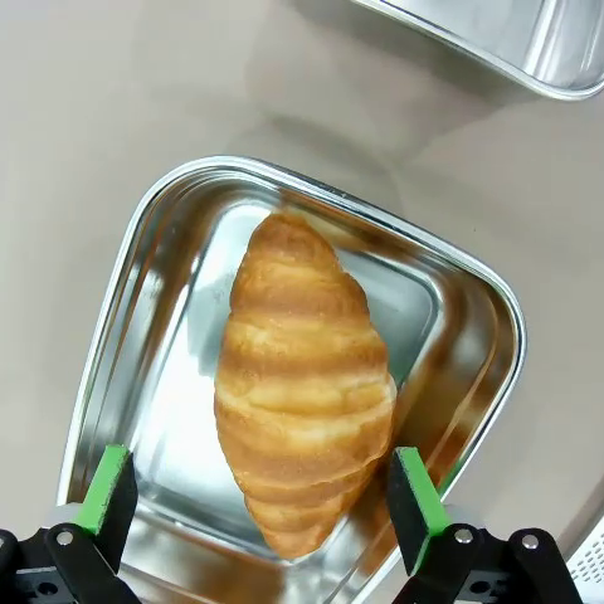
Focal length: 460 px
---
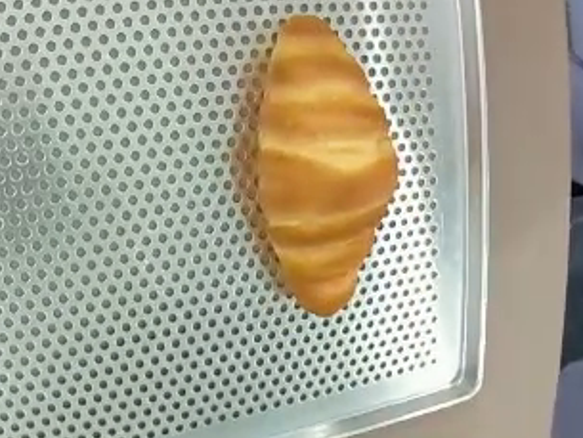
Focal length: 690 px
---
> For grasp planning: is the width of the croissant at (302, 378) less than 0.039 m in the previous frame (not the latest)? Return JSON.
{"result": false}
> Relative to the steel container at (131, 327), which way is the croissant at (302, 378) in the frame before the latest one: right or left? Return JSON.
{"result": "right"}
